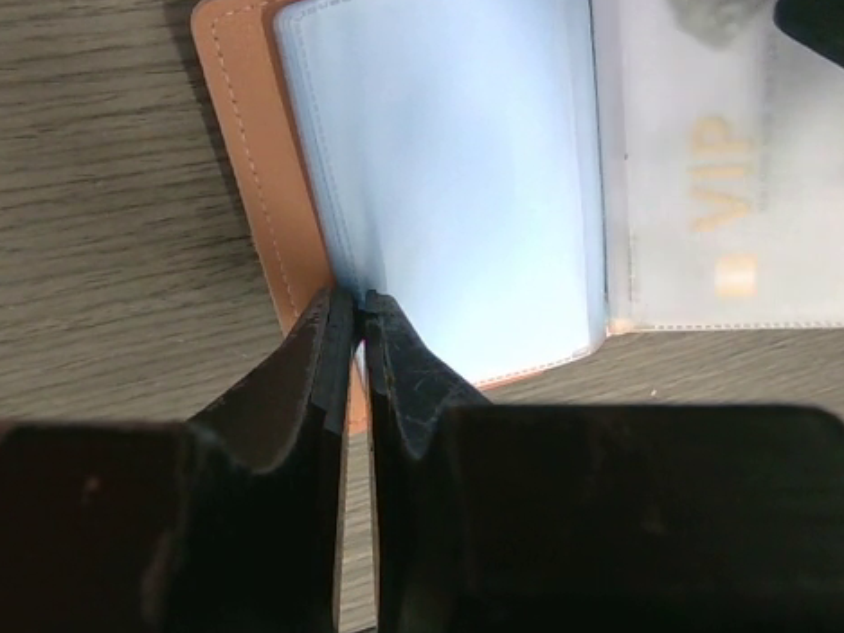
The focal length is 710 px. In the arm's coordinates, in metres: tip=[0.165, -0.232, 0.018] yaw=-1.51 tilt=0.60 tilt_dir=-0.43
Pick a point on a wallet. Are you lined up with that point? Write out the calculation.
Wallet: at (510, 123)
Where the gripper would land, going straight down: (345, 294)
Error right in the picture ≈ 0.030 m
Error up in the picture ≈ 0.038 m
Picture right, in the arm's axes = (cos(yaw), sin(yaw)) = (cos(-1.51), sin(-1.51)) = (0.061, -0.998)
Picture up, in the arm's axes = (-sin(yaw), cos(yaw)) = (0.998, 0.061)
Move = error right · picture right + error up · picture up = 0.030 · (0.061, -0.998) + 0.038 · (0.998, 0.061) = (0.040, -0.028) m
New position = tip + move = (0.165, -0.232) + (0.040, -0.028) = (0.205, -0.260) m
Length of the move = √(0.040² + (-0.028)²) = 0.049 m
Lined up (within 0.02 m)? 0.049 ≥ 0.02, so no
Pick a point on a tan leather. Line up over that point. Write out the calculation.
Tan leather: at (231, 20)
Where the gripper would land, going straight down: (345, 294)
Error right in the picture ≈ -0.022 m
Error up in the picture ≈ 0.059 m
Picture right, in the arm's axes = (cos(yaw), sin(yaw)) = (cos(-1.51), sin(-1.51)) = (0.061, -0.998)
Picture up, in the arm's axes = (-sin(yaw), cos(yaw)) = (0.998, 0.061)
Move = error right · picture right + error up · picture up = -0.022 · (0.061, -0.998) + 0.059 · (0.998, 0.061) = (0.058, 0.026) m
New position = tip + move = (0.165, -0.232) + (0.058, 0.026) = (0.223, -0.206) m
Length of the move = √(0.058² + 0.026²) = 0.064 m
Already lined up (within 0.02 m)? 0.064 ≥ 0.02, so no
